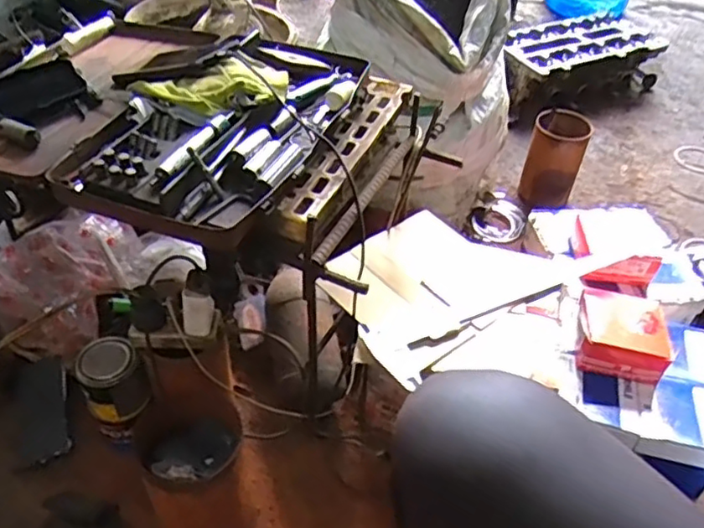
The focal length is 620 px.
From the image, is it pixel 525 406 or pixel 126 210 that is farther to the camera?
pixel 126 210

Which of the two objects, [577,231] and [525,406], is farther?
[577,231]

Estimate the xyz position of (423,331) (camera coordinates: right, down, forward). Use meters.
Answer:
(0.083, 0.078, 0.715)

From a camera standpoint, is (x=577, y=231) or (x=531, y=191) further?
(x=531, y=191)

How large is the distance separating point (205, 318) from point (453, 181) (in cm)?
56.1

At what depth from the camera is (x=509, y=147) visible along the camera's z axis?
1321 mm

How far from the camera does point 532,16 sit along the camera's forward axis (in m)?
1.952

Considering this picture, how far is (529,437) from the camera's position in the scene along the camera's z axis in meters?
0.335

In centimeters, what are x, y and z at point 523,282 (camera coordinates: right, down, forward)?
(24.0, 2.6, 86.7)

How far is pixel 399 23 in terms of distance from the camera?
0.940 meters

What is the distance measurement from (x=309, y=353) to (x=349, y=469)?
0.187 metres

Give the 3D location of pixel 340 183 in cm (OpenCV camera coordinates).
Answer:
(-1.2, -8.4, 64.6)

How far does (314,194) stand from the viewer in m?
0.627

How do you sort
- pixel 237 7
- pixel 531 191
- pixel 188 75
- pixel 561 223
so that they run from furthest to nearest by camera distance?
pixel 531 191
pixel 561 223
pixel 237 7
pixel 188 75

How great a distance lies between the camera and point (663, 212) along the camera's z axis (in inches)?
47.30

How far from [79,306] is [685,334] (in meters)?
0.807

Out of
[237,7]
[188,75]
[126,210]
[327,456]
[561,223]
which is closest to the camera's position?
[126,210]

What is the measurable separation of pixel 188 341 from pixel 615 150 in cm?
107.7

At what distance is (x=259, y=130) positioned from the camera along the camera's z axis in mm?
648

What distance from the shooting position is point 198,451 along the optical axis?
2.055ft

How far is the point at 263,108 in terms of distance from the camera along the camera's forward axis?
2.165 feet

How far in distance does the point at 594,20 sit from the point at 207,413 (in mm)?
1536

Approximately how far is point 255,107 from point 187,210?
0.528ft
